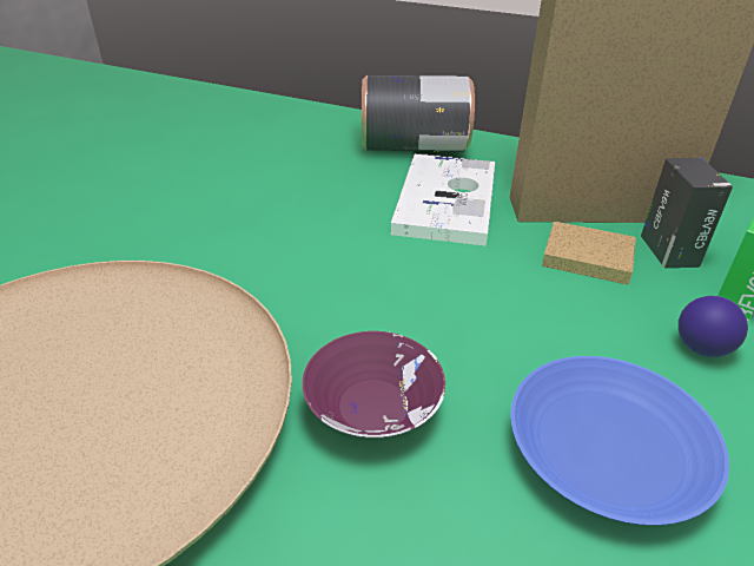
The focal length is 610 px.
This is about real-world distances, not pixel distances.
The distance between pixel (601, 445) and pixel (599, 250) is 18.4 centimetres.
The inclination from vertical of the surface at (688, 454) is 55 deg.
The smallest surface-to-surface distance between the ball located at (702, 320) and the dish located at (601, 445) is 4.4 centimetres.
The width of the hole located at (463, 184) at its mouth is 2.9 centimetres.
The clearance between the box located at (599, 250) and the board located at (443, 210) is 4.7 centimetres.
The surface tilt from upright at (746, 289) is 0 deg.
